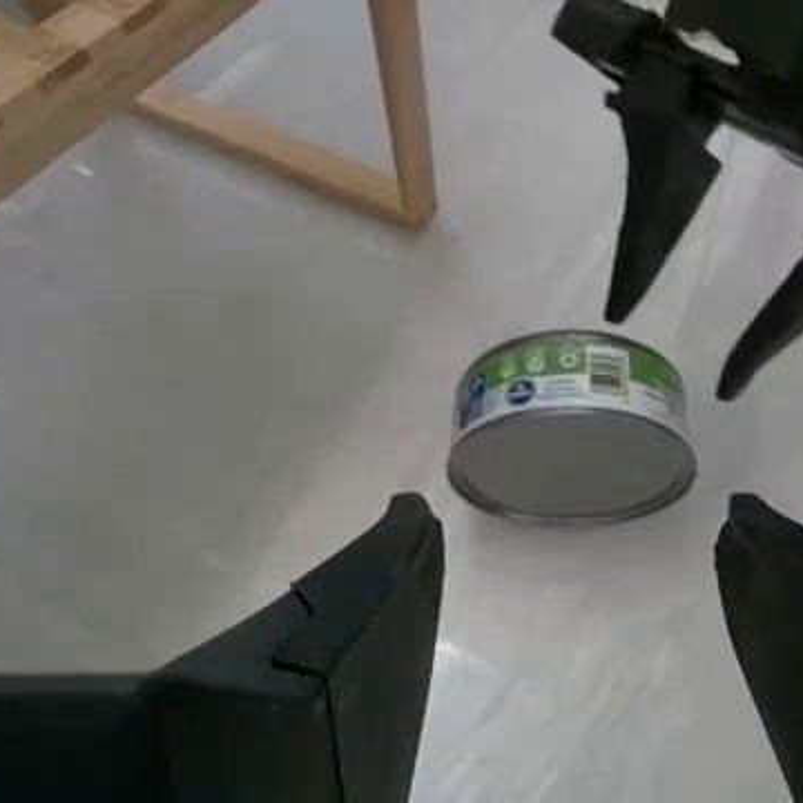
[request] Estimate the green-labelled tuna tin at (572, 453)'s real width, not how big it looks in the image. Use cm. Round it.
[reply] approximately 8 centimetres
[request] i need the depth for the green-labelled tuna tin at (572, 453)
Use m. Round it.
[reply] approximately 0.25 metres
